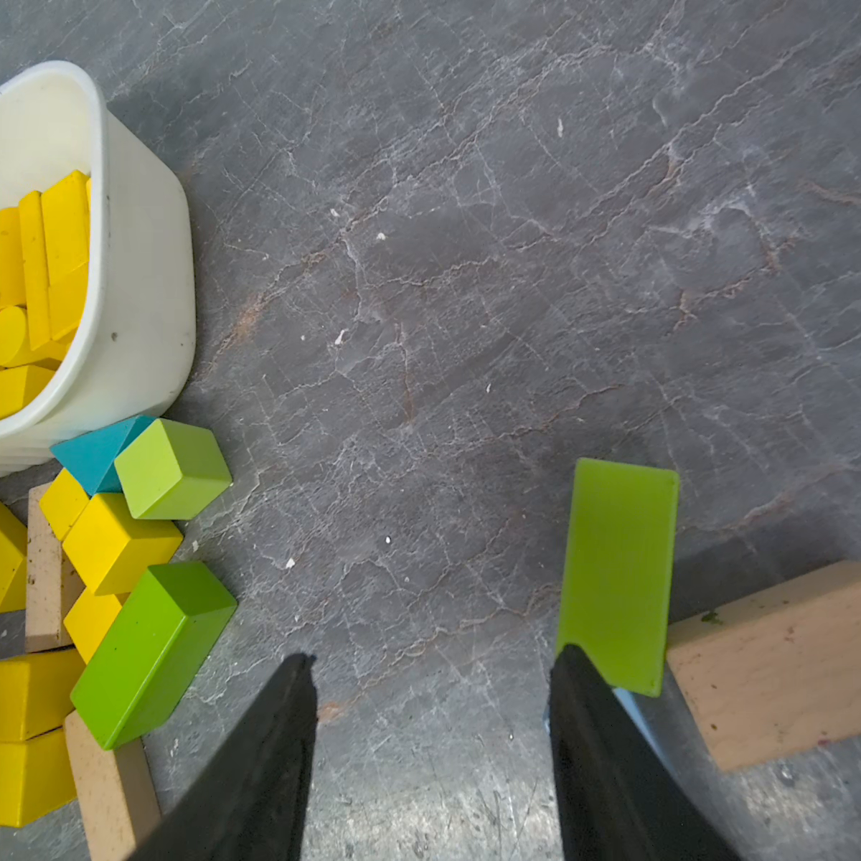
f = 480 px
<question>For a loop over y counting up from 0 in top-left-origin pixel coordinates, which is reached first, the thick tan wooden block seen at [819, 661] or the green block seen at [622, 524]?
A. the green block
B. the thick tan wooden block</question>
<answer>A.</answer>
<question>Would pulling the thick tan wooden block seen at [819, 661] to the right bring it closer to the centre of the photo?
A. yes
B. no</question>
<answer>B.</answer>
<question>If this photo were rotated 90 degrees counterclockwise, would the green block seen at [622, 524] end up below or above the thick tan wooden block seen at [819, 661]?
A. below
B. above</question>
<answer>A.</answer>
